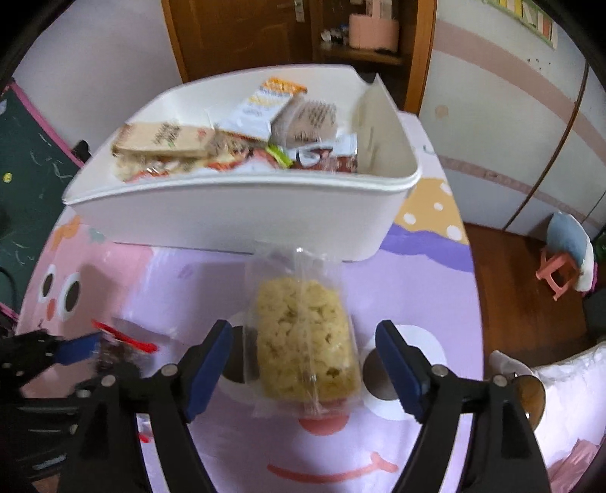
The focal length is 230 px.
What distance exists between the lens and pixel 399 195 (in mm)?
104

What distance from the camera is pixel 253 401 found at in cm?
12.8

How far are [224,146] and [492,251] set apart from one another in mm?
1309

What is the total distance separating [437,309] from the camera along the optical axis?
0.152 metres

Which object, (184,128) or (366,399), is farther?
(184,128)

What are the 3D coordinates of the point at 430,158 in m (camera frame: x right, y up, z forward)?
(0.162, 0.131, 0.243)

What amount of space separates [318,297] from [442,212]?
161 mm

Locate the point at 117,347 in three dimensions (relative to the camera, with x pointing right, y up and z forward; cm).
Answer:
(-12.7, -5.8, 11.1)

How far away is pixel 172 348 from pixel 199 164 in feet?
0.583

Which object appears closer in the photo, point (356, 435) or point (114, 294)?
point (356, 435)

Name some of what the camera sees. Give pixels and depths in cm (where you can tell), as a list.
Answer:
- yellow puffed-rice cake [305,338]: 11.9 cm
- pink stool [561,269]
- green chalkboard [27,190]
- round bedpost [530,394]
- tablecloth [417,273]: 16.7 cm

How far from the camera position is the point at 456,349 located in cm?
13.4

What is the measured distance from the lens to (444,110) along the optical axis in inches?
22.08

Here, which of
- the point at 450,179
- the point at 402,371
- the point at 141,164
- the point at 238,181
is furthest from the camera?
the point at 450,179

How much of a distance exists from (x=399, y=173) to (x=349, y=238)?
0.053m

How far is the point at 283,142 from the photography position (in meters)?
0.213

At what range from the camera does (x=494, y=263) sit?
89.7 centimetres

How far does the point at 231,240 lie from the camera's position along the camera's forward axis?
0.165 m
